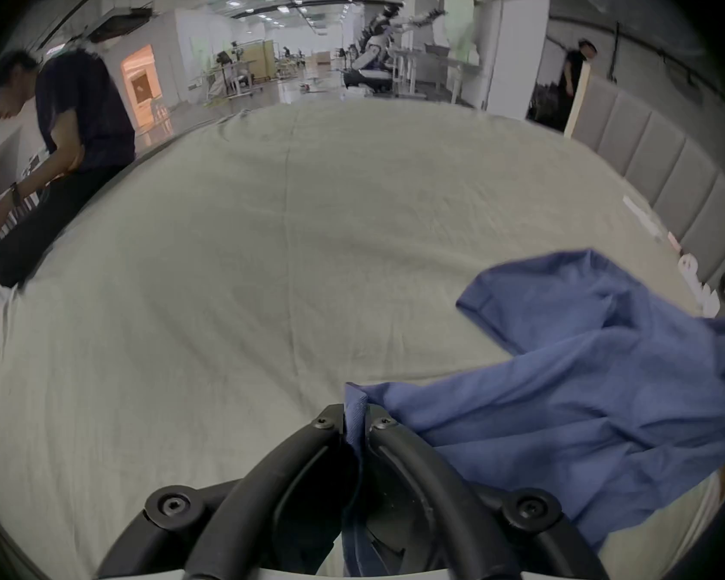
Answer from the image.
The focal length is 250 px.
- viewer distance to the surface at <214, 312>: 14.0 cm
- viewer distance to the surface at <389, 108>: 46.6 cm
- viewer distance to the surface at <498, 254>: 18.2 cm
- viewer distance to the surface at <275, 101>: 292.6 cm
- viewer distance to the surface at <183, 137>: 42.9 cm
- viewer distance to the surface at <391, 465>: 6.5 cm
